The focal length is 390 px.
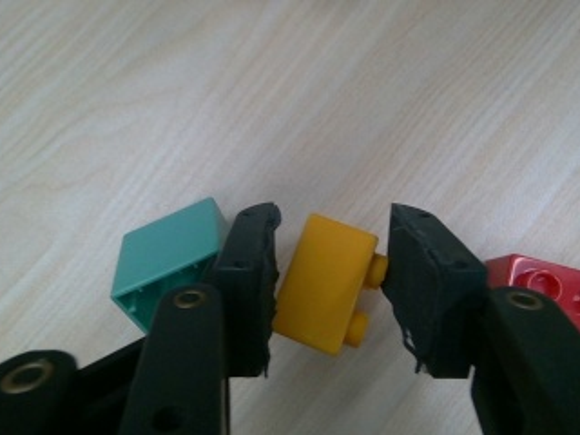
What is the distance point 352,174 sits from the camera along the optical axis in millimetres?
136

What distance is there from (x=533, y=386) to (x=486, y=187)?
0.295 feet

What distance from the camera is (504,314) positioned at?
0.06 meters

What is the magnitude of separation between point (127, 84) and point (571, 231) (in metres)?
0.17

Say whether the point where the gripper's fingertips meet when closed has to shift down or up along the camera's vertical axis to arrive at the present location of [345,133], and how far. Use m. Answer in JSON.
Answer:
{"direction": "up", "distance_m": 0.037}

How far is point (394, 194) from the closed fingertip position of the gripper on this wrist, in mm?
34

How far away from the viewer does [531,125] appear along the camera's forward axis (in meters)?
0.13

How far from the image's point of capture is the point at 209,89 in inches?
5.85

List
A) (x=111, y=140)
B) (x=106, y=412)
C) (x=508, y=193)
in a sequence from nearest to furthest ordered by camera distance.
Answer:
(x=106, y=412) < (x=508, y=193) < (x=111, y=140)

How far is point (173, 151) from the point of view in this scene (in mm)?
145

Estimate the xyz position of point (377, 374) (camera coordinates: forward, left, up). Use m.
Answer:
(0.122, -0.027, -0.049)

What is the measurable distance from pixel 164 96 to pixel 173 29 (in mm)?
29

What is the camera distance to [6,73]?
0.527ft

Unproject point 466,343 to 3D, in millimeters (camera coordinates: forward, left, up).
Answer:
(75, -34, -24)

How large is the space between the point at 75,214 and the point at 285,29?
0.10 meters

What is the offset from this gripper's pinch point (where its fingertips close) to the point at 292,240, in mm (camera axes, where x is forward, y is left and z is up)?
(20, 11, 0)

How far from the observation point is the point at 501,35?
0.14 metres

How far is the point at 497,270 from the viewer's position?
0.11 m

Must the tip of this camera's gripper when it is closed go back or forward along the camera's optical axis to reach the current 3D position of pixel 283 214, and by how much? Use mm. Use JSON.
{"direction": "forward", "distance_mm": 23}

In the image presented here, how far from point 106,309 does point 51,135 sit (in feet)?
0.23

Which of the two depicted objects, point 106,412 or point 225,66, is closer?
point 106,412

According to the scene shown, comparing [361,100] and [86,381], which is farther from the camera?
[361,100]

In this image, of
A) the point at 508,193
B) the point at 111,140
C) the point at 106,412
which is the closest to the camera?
the point at 106,412

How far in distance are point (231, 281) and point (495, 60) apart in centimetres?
12.6

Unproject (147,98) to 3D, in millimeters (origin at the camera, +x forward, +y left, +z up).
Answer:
(151, 54, 45)

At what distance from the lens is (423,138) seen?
0.444ft

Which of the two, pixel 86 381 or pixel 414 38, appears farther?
pixel 414 38
